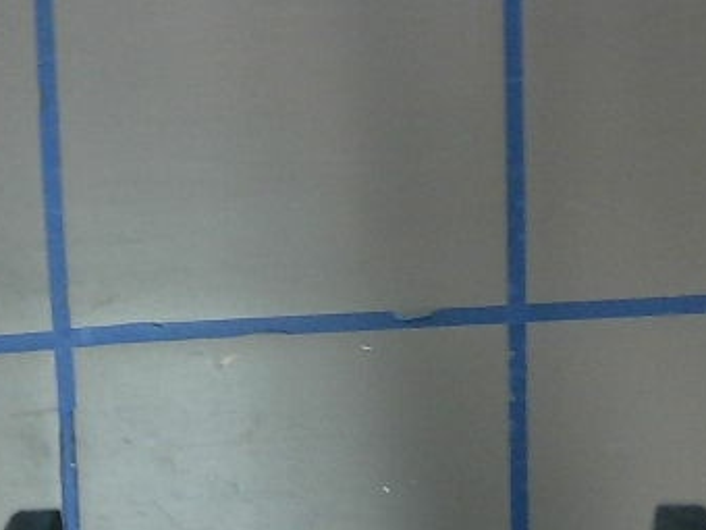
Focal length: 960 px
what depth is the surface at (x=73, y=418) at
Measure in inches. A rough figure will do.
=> 19 inches
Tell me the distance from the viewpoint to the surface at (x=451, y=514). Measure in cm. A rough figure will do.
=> 50 centimeters
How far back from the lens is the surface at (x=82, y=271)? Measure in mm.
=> 482 millimeters
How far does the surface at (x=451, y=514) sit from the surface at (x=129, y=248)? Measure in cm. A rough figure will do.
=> 22 centimeters
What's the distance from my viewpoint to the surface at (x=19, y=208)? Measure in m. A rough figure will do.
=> 0.48 meters
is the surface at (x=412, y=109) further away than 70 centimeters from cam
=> No
